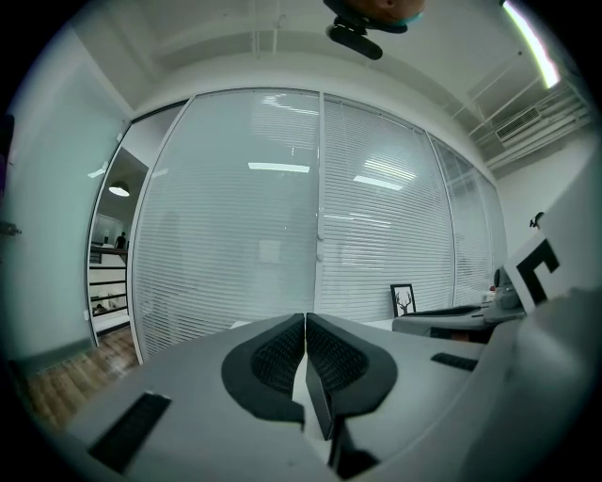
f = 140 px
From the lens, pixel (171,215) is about 61.4 centimeters away.
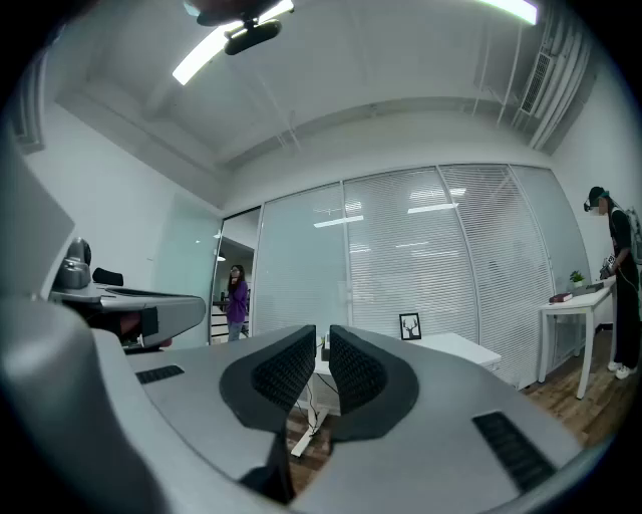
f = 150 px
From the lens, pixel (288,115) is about 164.4 centimeters away.
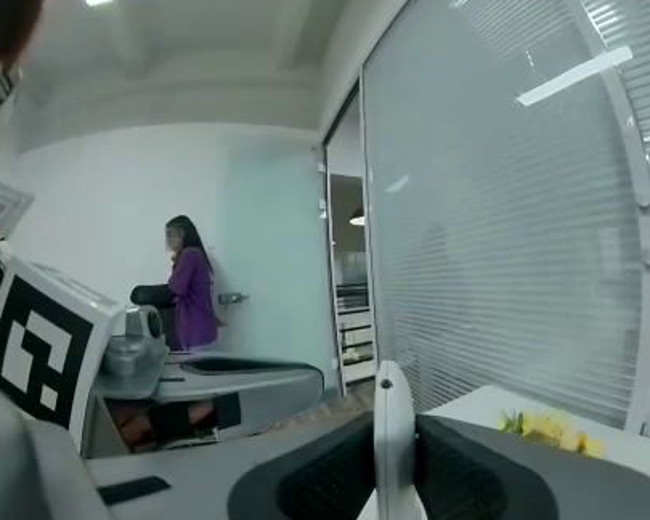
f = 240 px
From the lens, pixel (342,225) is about 226.1 centimeters away.
